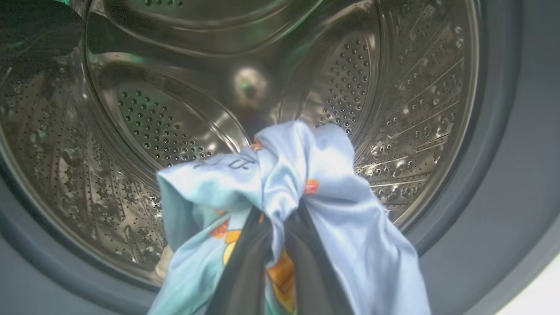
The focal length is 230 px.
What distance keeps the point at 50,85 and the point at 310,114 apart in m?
0.39

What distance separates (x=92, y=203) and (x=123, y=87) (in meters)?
0.19

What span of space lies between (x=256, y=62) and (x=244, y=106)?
75 mm

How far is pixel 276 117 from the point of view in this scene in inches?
16.60

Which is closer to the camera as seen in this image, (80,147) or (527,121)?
(527,121)

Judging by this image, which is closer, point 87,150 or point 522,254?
point 522,254

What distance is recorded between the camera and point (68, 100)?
0.32m

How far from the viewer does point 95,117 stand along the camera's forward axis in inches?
14.60

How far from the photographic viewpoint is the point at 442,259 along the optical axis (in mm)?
163

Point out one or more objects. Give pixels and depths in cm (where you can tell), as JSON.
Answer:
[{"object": "drum", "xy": [172, 104], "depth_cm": 40.5}, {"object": "light blue garment", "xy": [308, 175]}]

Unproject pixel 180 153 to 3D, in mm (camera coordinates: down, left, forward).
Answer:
(-7, 188, 442)

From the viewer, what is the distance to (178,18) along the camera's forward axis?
348 millimetres

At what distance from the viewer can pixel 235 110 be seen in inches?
16.15

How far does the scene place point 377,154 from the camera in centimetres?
43.3

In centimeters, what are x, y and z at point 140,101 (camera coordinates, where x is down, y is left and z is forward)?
(-9.5, 23.8, 39.9)

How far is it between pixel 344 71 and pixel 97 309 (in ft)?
1.52

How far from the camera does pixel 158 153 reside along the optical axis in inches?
17.17

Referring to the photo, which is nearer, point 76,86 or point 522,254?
point 522,254
